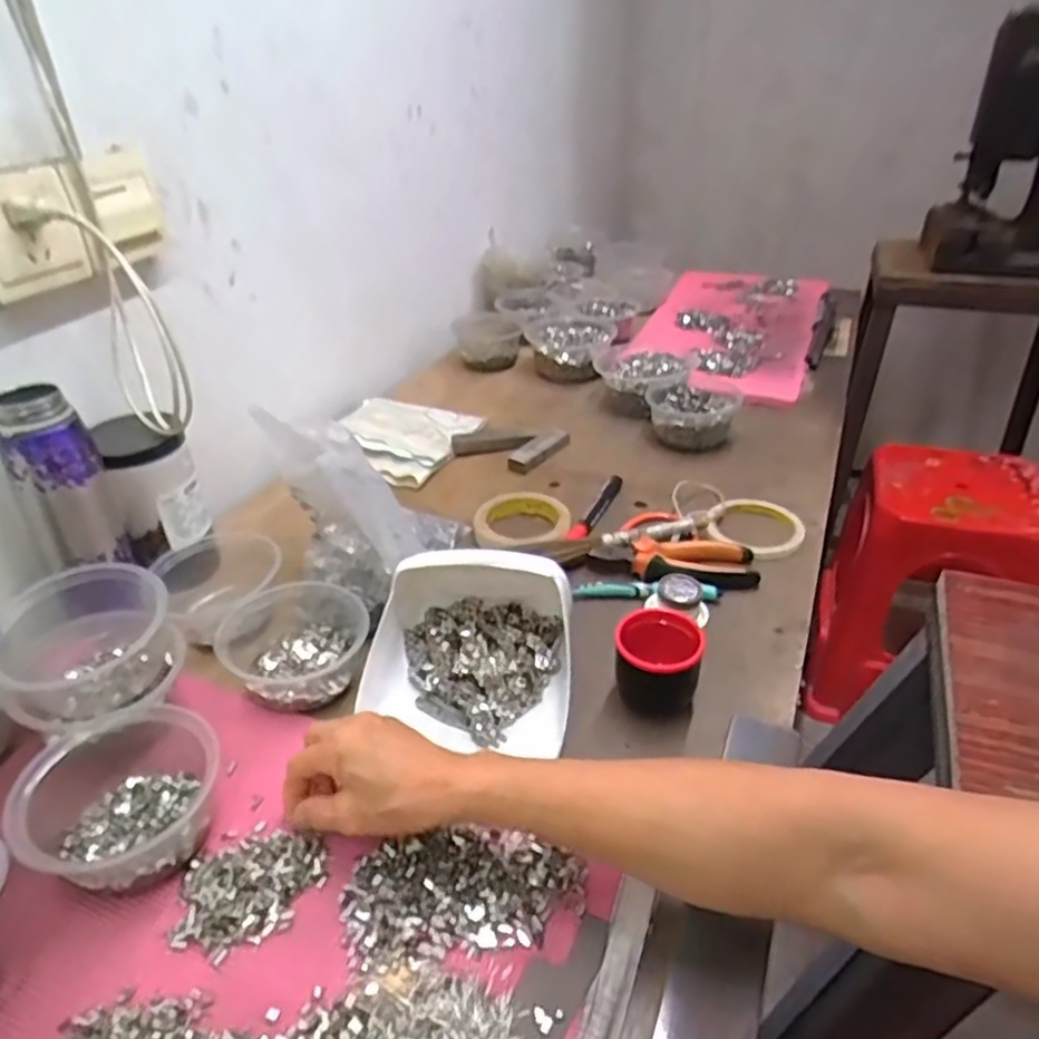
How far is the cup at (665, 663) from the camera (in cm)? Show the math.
Opposite edges: (659, 609), (659, 716)
Real size ≈ 8.2 cm
Apparent size = 716 - 609 = 107 px
Focal length ≈ 750 px
Distance = focal length * real size / apparent size = 750 * 8.2 / 107 = 57.5 cm
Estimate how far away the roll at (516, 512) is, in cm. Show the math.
Opposite edges: (472, 528), (570, 514)
Real size ≈ 10.3 cm
Apparent size = sqrt((570 - 472)^2 + (528 - 514)^2) = 99 px
Distance = focal length * real size / apparent size = 750 * 10.3 / 99 = 78.0 cm
